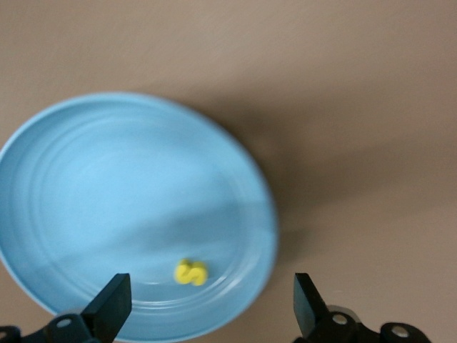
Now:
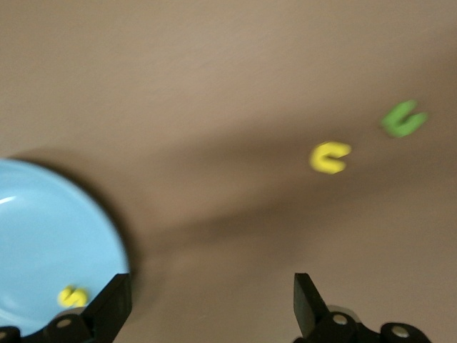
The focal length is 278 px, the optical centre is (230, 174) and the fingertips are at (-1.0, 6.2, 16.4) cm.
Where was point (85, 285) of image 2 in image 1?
[202, 258]
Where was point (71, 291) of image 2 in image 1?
[188, 266]
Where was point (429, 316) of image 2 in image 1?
out of view
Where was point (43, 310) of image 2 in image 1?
[161, 287]
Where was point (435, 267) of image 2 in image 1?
out of view
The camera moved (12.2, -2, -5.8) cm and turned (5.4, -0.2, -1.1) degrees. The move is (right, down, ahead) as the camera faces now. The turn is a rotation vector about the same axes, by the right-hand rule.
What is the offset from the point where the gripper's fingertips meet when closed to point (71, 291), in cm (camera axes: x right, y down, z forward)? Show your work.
Match in image 1: (188, 266)
Lens distortion: small
Corrected for the turn = (188, 266) rotated by (-5.4, 0.2, 1.1) degrees = (185, 295)
Parallax in x = 185 - 71 = 114 px
Pixels from centre = 185 - 230 = -45 px
Depth = (focal length * move right - pixels from centre * move ahead) / parallax = (278 * 12.2 - (-45) * (-5.8)) / 114 = (3391.6 - 261) / 114 = 3130.6 / 114 = 27.5 cm
Right of the camera ≈ -16.0 cm
Down from the camera ≈ 11.7 cm
Offset = (right, down, depth) - fingertips = (-16.0, 11.7, 27.5) - (-1.0, 6.2, 16.4) = (-15.0, 5.5, 11.1) cm
Between the fingers? no
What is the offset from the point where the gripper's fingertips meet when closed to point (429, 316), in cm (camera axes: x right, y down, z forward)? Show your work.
Match in image 1: out of view, so can't triangulate
Estimated depth ≈ 27.4 cm
Right of the camera ≈ 19.8 cm
Down from the camera ≈ 14.1 cm
Offset = (right, down, depth) - fingertips = (19.8, 14.1, 27.4) - (-1.0, 6.2, 16.4) = (20.8, 7.9, 11.0) cm
Between the fingers? no
